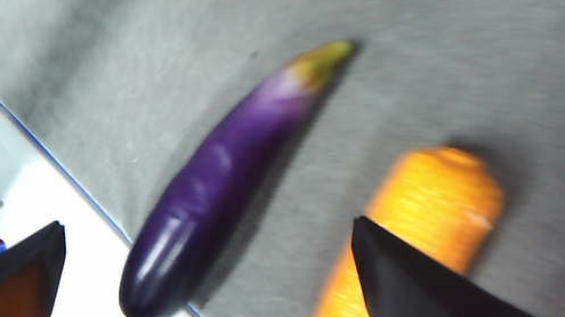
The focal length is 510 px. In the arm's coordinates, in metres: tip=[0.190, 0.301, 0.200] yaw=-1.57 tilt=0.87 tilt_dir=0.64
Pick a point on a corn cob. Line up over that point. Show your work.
Corn cob: pixel (436, 210)
Spot straight below the gripper: (407, 253)
Offset right in the picture ≈ 0.023 m
Offset up in the picture ≈ 0.017 m
Picture right, in the arm's axes = (cos(yaw), sin(yaw)) = (cos(-1.57), sin(-1.57)) = (0.001, -1.000)
Picture up, in the arm's axes = (-sin(yaw), cos(yaw)) = (1.000, 0.001)
Move = offset right * picture right + offset up * picture up = 0.023 * (0.001, -1.000) + 0.017 * (1.000, 0.001) = (0.017, -0.023) m
New position = tip + move = (0.190, 0.301) + (0.017, -0.023) = (0.207, 0.278) m
Length of the move = sqrt(0.017^2 + (-0.023)^2) = 0.029 m
Lined up to begin with (within 0.02 m)? 0.029 >= 0.02, so no
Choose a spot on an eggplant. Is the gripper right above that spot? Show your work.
Eggplant: pixel (223, 187)
Spot straight below the gripper: (407, 253)
Offset right in the picture ≈ -0.085 m
Offset up in the picture ≈ 0.034 m
Picture right, in the arm's axes = (cos(yaw), sin(yaw)) = (cos(-1.57), sin(-1.57)) = (0.001, -1.000)
Picture up, in the arm's axes = (-sin(yaw), cos(yaw)) = (1.000, 0.001)
Move = offset right * picture right + offset up * picture up = -0.085 * (0.001, -1.000) + 0.034 * (1.000, 0.001) = (0.034, 0.085) m
New position = tip + move = (0.190, 0.301) + (0.034, 0.085) = (0.224, 0.386) m
Length of the move = sqrt(0.034^2 + 0.085^2) = 0.092 m
Lined up (within 0.02 m)? 0.092 >= 0.02, so no
